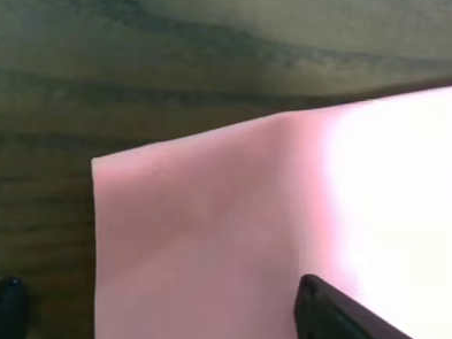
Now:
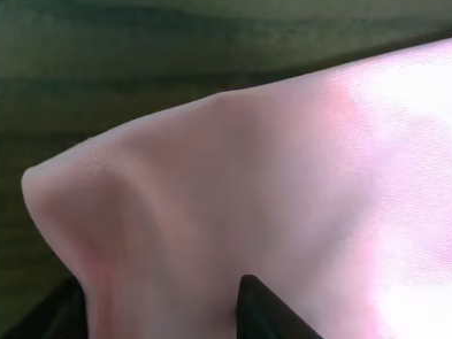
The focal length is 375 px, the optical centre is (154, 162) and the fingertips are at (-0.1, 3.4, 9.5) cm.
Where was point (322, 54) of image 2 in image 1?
[368, 85]
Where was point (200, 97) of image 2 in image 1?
[265, 114]
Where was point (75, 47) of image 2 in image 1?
[142, 57]
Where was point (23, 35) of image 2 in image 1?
[92, 40]
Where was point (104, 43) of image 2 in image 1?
[170, 55]
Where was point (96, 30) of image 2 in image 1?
[164, 42]
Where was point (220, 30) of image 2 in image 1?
[280, 54]
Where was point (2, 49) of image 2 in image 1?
[70, 52]
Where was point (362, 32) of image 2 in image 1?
[404, 69]
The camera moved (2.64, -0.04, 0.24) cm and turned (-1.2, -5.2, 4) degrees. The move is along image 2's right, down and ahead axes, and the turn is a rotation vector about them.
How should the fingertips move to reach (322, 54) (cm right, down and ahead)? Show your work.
In image 1: (368, 85)
Lens distortion: small
With the camera's turn undone = (368, 85) rotated by (1.2, 5.2, -4) degrees = (410, 55)
Shift in x = 410 - 322 = 88 px
Pixels from centre = 410 - 154 = 256 px
Depth = (focal length * move right - pixels from centre * move ahead) / shift = (375 * 2.64 - 256 * 0.24) / 88 = (990 - 61.44) / 88 = 928.56 / 88 = 10.6 cm
Right of the camera = (x - centre x) * depth / focal length = (322 - 154) * 10.6 / 375 = 4.7 cm
Down from the camera = (y - centre y) * depth / focal length = (54 - 162) * 10.6 / 375 = -3.1 cm
Offset = (right, down, depth) - fingertips = (4.7, -3.1, 10.6) - (-0.1, 3.4, 9.5) = (4.8, -6.5, 1.1) cm
Between the fingers? no
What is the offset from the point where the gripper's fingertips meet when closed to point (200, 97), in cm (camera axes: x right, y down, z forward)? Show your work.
In image 1: (265, 114)
Lens distortion: small
With the camera's turn undone = (265, 114) rotated by (1.2, 5.2, -4) degrees = (299, 95)
Shift in x = 299 - 200 = 99 px
Pixels from centre = 299 - 154 = 145 px
Depth = (focal length * move right - pixels from centre * move ahead) / shift = (375 * 2.64 - 145 * 0.24) / 99 = (990 - 34.8) / 99 = 955.2 / 99 = 9.6 cm
Right of the camera = (x - centre x) * depth / focal length = (200 - 154) * 9.6 / 375 = 1.2 cm
Down from the camera = (y - centre y) * depth / focal length = (97 - 162) * 9.6 / 375 = -1.7 cm
Offset = (right, down, depth) - fingertips = (1.2, -1.7, 9.6) - (-0.1, 3.4, 9.5) = (1.3, -5.1, 0.1) cm
Between the fingers? no
